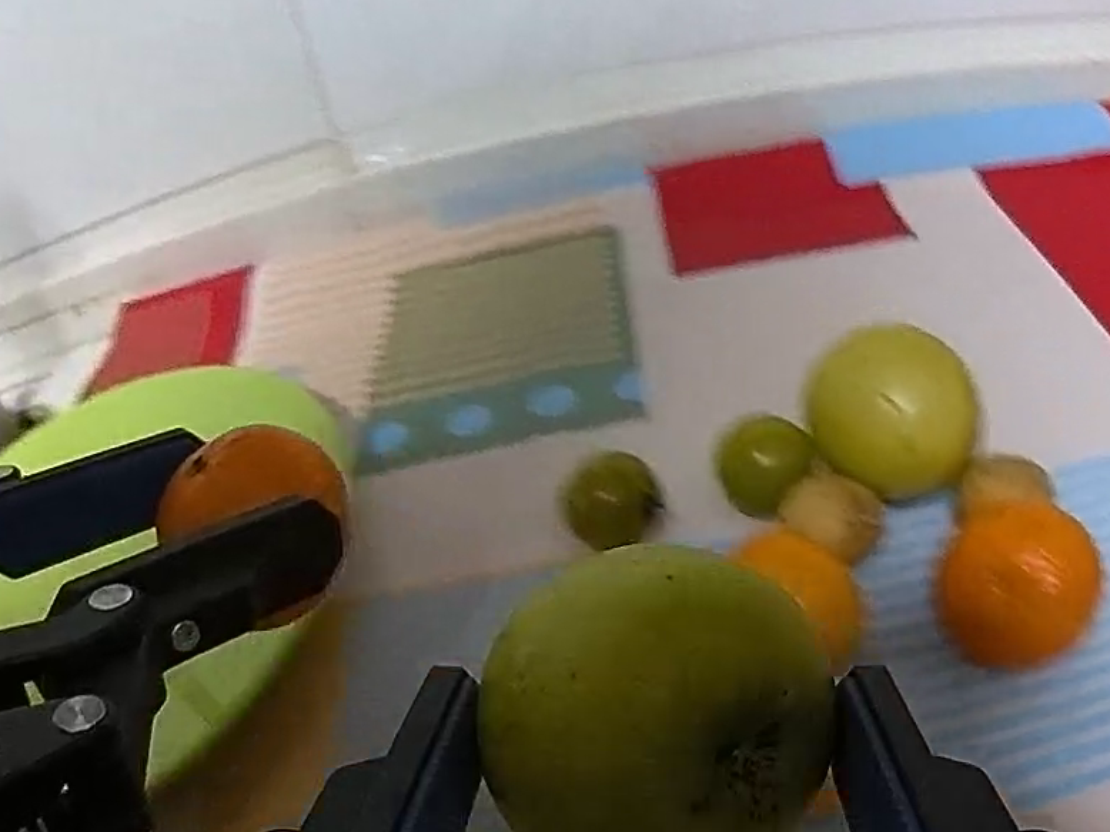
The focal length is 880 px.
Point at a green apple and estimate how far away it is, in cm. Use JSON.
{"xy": [655, 699], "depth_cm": 9.6}
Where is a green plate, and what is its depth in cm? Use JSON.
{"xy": [211, 687], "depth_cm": 21.7}
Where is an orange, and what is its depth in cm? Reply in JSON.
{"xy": [1019, 584], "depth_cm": 18.5}
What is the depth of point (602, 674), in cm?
9.8
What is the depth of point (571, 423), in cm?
30.0
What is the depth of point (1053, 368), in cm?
28.2
